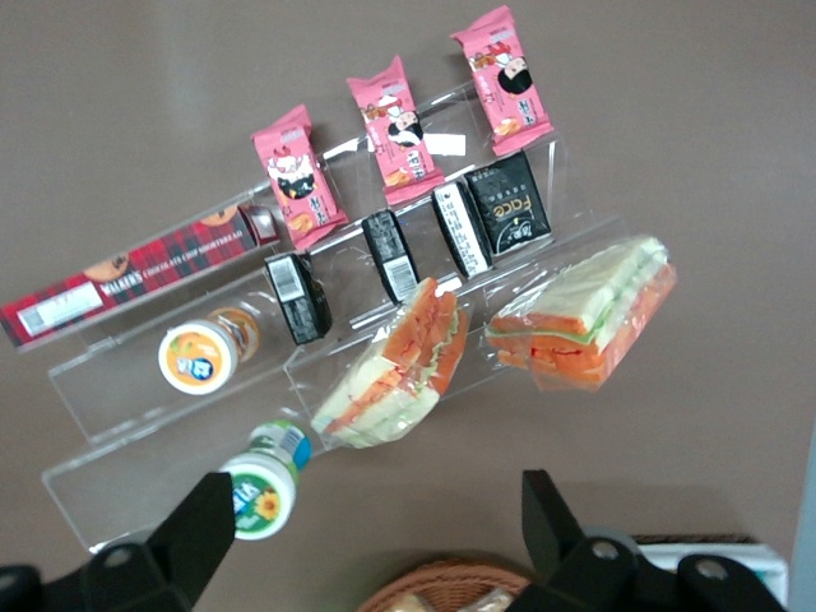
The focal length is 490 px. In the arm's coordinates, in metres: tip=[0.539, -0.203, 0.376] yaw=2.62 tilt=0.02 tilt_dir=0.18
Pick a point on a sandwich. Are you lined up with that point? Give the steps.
Sandwich: pixel (395, 383)
Spot straight below the gripper: (402, 364)
Offset right in the picture ≈ -0.004 m
Offset up in the picture ≈ -0.011 m
Picture right, in the arm's axes = (cos(yaw), sin(yaw)) = (cos(2.62), sin(2.62)) = (-0.867, 0.498)
Picture up, in the arm's axes = (-sin(yaw), cos(yaw)) = (-0.498, -0.867)
Move = offset right × picture right + offset up × picture up = -0.004 × (-0.867, 0.498) + (-0.011) × (-0.498, -0.867) = (0.009, 0.008) m
Target = tip + move = (0.539, -0.203) + (0.009, 0.008) = (0.548, -0.195) m
Length of the move = √(0.009² + 0.008²) = 0.012 m
Lined up (within 0.02 m)? 0.012 < 0.02, so yes
